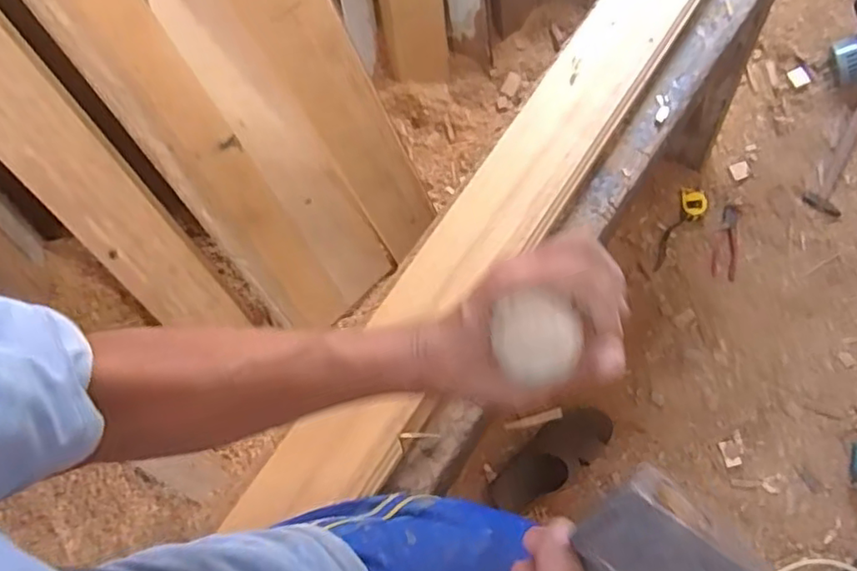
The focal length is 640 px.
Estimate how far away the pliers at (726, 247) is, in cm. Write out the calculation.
Opposite edges: (734, 203), (727, 280)
Physical span parallel to the image plane ~ 17.1 cm
Apparent span = sqrt((734 - 727)**2 + (280 - 203)**2) = 77 px
Depth = focal length * physical span / apparent span = 640 * 17.1 / 77 = 142.1 cm
